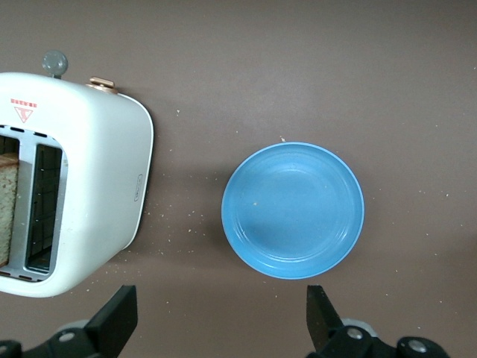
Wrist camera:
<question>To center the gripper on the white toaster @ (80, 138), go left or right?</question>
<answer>Left</answer>
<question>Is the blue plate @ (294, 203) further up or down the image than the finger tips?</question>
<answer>Up</answer>
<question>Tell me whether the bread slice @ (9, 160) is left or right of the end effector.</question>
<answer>Left</answer>
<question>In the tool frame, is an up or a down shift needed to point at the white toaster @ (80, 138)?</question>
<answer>Up</answer>
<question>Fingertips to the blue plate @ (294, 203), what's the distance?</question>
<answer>27.4 cm</answer>
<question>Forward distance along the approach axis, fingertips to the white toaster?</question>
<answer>10.9 cm</answer>
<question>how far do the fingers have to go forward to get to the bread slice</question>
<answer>10.9 cm</answer>
